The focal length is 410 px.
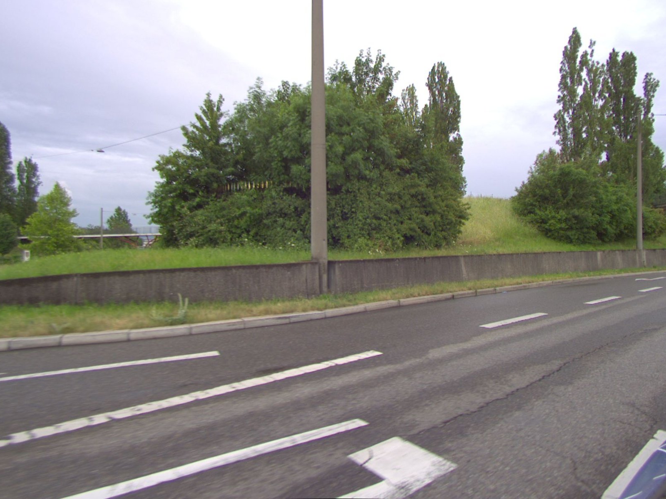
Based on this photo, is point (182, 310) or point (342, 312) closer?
point (182, 310)

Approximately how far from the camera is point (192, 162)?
1763 cm

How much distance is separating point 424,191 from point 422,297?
6646 millimetres

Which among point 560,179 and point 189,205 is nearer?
point 189,205

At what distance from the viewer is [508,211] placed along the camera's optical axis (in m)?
29.1

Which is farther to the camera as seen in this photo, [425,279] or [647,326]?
[425,279]

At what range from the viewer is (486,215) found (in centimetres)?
2756

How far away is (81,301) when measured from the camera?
893cm

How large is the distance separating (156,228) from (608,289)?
19492 millimetres

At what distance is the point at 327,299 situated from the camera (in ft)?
34.2

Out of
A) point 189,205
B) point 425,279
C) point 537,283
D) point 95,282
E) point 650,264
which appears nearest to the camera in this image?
point 95,282

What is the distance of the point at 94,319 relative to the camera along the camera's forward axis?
7720 mm

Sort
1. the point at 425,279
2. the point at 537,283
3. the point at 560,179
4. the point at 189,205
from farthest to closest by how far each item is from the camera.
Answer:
the point at 560,179 > the point at 189,205 > the point at 537,283 > the point at 425,279

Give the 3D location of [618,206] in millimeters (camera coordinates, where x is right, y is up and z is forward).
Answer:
(19650, 2896, 28156)

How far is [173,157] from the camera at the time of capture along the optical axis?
19.2 meters

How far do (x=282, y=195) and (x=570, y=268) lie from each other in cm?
1644

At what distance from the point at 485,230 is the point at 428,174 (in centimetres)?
730

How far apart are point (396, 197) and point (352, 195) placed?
1917 mm

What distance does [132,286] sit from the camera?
918 centimetres

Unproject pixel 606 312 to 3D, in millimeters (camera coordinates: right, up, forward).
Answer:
(6588, -1475, 9890)

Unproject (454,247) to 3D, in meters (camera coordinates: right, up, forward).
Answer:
(5.28, 0.09, 17.95)

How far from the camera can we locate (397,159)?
1731cm

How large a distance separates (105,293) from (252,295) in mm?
3153
